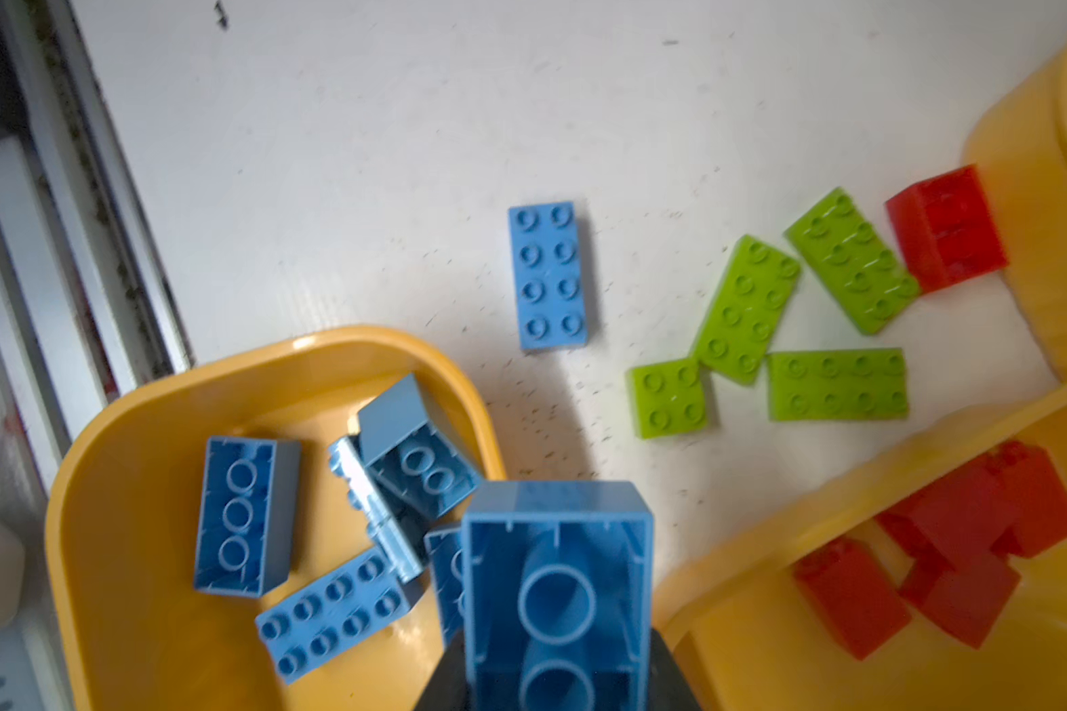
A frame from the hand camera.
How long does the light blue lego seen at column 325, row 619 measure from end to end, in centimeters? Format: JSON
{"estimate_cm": 6.6}
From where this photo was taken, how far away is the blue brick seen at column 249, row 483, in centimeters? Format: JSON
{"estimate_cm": 21.0}
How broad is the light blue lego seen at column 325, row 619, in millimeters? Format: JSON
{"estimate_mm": 32}
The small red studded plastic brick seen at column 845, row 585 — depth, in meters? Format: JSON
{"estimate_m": 0.207}
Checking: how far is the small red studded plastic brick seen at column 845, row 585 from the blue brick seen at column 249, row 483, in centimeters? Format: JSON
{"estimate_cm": 27.5}
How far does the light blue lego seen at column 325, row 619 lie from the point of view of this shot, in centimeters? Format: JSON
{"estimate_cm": 20.2}
